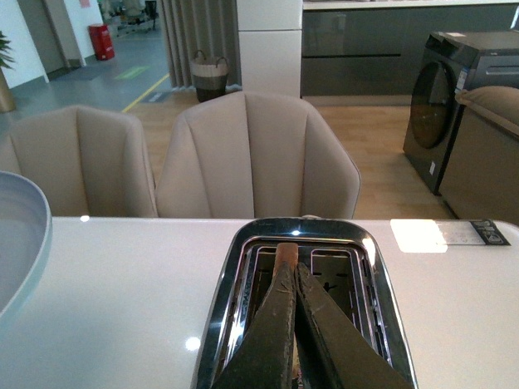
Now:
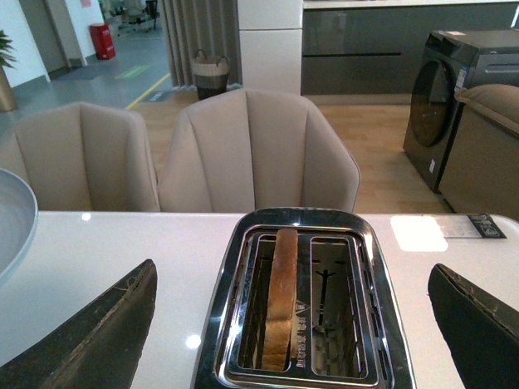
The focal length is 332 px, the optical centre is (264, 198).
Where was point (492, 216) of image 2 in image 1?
[495, 222]
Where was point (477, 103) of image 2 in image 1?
[477, 105]
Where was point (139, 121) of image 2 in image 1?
[136, 125]
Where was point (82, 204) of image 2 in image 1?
[79, 208]
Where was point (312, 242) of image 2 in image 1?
[313, 254]
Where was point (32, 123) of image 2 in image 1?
[28, 126]
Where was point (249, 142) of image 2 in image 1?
[248, 146]
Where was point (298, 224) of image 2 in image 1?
[298, 234]
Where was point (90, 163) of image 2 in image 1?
[87, 167]
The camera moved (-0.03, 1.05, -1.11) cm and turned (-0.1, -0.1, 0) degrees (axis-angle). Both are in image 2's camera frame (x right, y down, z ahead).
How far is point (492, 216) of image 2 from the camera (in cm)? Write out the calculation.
Match in image 1: (495, 222)
Lens distortion: small
With the camera's turn undone = (495, 222) rotated by (0.1, 0.1, 0) degrees = (496, 221)
Shift in y = 221 - 216 = 5 px, too small to triangulate
Depth by eye ≈ 68.5 cm
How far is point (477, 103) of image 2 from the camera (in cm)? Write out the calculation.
Match in image 1: (477, 105)
Lens distortion: small
With the camera's turn undone = (477, 105) rotated by (0.1, 0.1, 0) degrees = (478, 104)
Shift in x = 478 - 477 = 1 px, too small to triangulate
Depth by eye ≈ 160.8 cm
